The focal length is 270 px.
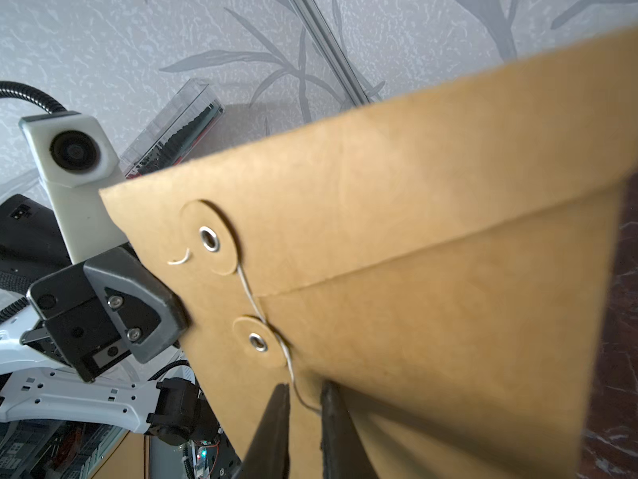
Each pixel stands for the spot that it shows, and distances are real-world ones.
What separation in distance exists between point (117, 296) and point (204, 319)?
0.074 m

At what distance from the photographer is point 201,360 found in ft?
0.457

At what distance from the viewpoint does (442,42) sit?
508 mm

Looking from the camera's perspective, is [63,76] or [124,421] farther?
[63,76]

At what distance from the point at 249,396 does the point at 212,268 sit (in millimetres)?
67

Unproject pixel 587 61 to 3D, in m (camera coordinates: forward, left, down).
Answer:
(0.034, -0.031, -0.019)

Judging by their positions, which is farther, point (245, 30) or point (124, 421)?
point (245, 30)

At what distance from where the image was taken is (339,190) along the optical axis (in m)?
0.053

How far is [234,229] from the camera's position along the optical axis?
7.5 centimetres

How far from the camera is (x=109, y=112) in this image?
1.745ft

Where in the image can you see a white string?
(248,290)

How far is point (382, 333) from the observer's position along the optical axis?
0.065 metres

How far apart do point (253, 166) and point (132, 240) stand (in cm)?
9.4

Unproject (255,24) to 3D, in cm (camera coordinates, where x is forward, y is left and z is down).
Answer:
(61.2, 14.9, -45.8)

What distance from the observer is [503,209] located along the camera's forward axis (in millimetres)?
42

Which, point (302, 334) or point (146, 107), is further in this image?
point (146, 107)

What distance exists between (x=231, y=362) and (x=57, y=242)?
7.40 inches

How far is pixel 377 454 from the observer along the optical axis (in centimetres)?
8.8
